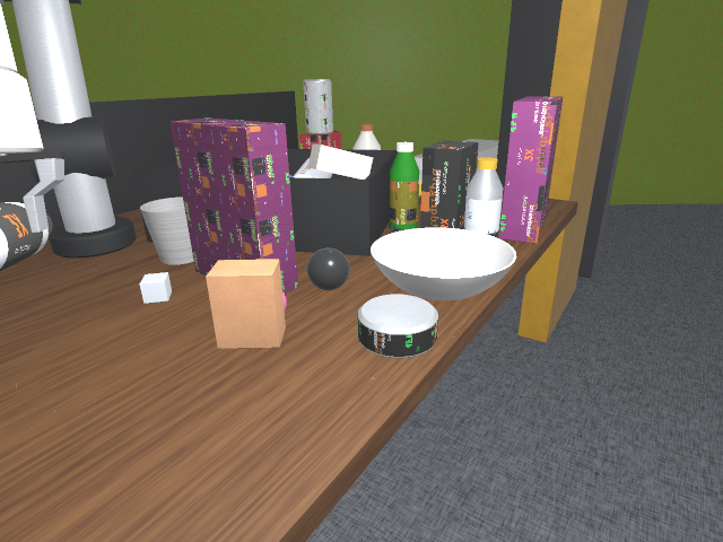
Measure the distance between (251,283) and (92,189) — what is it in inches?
17.83

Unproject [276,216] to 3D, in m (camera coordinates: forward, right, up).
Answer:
(0.565, -0.105, 0.067)

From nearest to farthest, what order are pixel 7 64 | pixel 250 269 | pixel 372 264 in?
1. pixel 7 64
2. pixel 250 269
3. pixel 372 264

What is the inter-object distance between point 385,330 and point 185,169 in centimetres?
35.7

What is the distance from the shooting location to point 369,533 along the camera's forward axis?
3.622ft

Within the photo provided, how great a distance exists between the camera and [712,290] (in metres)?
2.272

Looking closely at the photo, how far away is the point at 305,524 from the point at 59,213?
2.765 feet

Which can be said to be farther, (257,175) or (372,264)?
(372,264)

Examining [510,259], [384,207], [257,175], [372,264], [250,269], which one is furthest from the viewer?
[384,207]

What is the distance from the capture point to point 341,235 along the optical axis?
2.377 feet

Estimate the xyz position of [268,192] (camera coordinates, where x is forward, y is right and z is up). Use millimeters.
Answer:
(547, -111, 93)

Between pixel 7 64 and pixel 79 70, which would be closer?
pixel 7 64

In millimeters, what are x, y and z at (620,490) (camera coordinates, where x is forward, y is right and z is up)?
(1203, 679, -575)

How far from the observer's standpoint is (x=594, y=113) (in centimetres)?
170.1

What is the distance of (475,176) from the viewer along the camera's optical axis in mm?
707

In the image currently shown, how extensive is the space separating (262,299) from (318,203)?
284 millimetres

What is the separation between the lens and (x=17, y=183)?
82.0 cm

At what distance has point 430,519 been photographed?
1134 mm

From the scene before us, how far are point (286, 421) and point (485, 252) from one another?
382mm

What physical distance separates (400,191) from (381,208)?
1.80 inches

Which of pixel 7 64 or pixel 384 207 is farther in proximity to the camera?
pixel 384 207

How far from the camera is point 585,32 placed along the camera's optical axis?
1.434 meters

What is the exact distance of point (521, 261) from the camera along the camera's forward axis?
2.285ft
